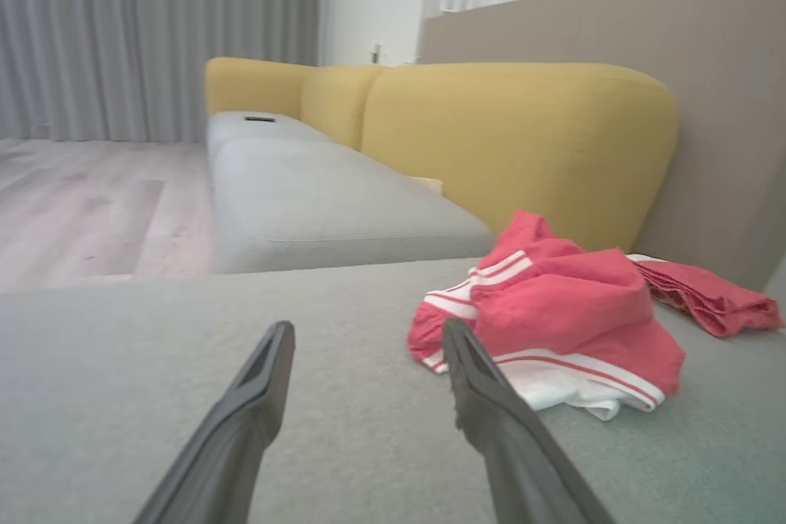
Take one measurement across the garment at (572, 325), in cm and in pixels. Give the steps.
Actual size: about 18.5 cm
Edge pixels: (459, 284), (680, 365)
Size in the image = sqrt((680 - 459)^2 + (365 - 284)^2) = 235 px
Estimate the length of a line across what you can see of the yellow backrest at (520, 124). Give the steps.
Actual size: about 37.0 cm
Edge pixels: (499, 230), (533, 63)
Size in the image = sqrt((533 - 499)^2 + (230 - 63)^2) = 170 px
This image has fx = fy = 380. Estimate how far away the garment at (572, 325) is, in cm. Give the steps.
Distance = focal length * actual size / size in the image = 380 * 18.5 / 235 = 29.9 cm
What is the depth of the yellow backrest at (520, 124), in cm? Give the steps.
Distance = focal length * actual size / size in the image = 380 * 37.0 / 170 = 82.7 cm
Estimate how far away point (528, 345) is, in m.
0.275
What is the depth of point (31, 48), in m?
2.695
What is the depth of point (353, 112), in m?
1.703
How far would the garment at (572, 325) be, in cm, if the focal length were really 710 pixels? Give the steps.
Distance = focal length * actual size / size in the image = 710 * 18.5 / 235 = 55.9 cm
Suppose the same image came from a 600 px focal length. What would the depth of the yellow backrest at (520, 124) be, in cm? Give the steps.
Distance = focal length * actual size / size in the image = 600 * 37.0 / 170 = 130.6 cm
